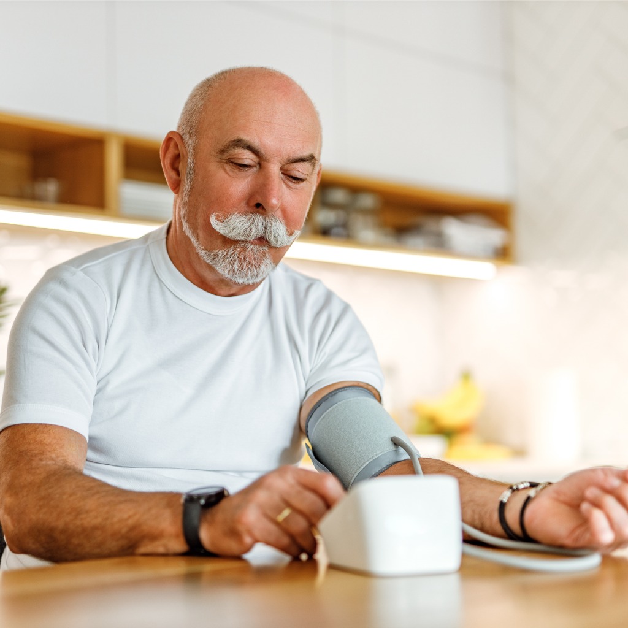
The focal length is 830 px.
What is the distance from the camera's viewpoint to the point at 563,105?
133 inches

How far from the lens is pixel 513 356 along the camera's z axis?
351 centimetres

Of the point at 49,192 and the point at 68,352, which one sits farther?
the point at 49,192

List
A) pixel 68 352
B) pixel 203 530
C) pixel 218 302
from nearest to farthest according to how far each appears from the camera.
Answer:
pixel 203 530, pixel 68 352, pixel 218 302

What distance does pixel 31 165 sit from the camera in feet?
9.15

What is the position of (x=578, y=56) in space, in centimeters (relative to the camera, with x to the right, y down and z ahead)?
(105, -102, 332)

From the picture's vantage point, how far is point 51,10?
2.51m

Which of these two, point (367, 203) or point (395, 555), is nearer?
point (395, 555)

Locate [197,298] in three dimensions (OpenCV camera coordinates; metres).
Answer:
(-0.19, -0.03, 1.39)

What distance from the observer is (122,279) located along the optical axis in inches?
53.4

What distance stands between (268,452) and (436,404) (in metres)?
2.14

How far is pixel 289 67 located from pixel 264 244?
6.19ft

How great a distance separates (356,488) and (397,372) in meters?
2.93

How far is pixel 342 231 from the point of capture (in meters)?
3.10

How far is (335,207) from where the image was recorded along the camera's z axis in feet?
10.4

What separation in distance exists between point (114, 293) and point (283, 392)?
1.03ft

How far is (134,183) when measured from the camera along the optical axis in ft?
8.80

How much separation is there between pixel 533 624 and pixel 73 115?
2316mm

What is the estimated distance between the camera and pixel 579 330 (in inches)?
128

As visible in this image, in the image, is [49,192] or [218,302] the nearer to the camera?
[218,302]

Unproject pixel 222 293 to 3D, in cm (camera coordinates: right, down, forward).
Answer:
(-16, -3, 142)

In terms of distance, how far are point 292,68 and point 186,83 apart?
1.53 ft

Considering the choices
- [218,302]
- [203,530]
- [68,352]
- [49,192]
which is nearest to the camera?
[203,530]
